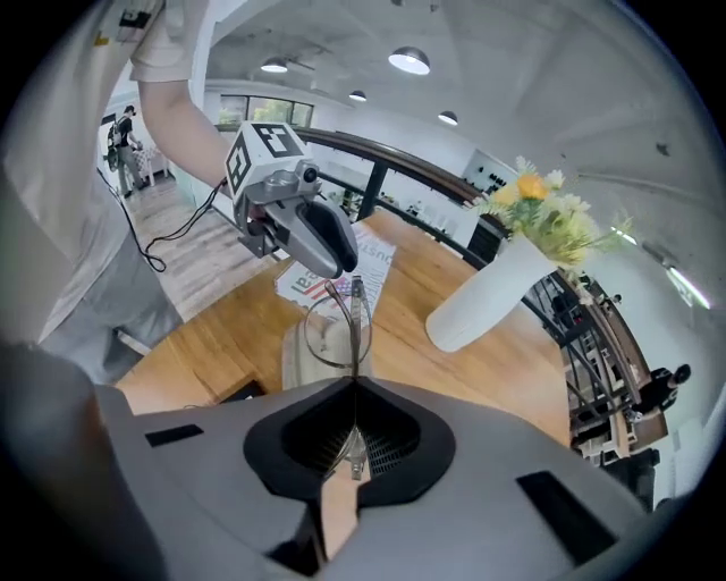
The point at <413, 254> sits 506 millimetres from the camera.
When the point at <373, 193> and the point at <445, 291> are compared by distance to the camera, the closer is the point at <445, 291>.
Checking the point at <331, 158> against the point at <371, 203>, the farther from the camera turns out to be the point at <331, 158>.
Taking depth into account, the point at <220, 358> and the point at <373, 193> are 841 millimetres apart.
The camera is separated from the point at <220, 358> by 190 millimetres.
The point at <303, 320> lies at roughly 264 millimetres from the camera.
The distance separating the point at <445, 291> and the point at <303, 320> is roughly 368 millimetres.
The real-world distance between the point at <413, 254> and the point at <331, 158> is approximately 7113 millimetres.
